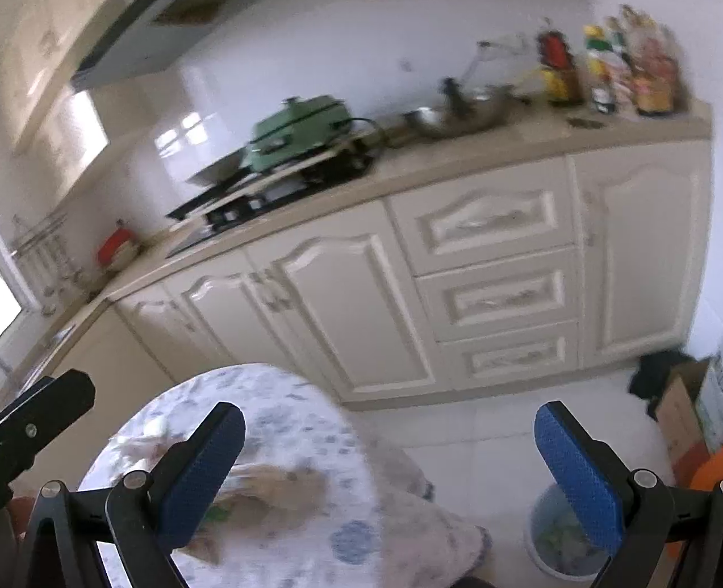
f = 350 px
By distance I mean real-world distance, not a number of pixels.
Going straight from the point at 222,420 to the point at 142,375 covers 149.1 cm.
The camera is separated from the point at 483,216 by 68.6 cm.
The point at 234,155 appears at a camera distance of 98.5 cm.
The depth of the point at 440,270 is 78.9 cm.
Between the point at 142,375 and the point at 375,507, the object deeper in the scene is the point at 142,375.
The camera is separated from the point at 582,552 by 50.7 cm.
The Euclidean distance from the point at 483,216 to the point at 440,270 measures 16.6 cm.
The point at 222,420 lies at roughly 10.1 cm from the camera.
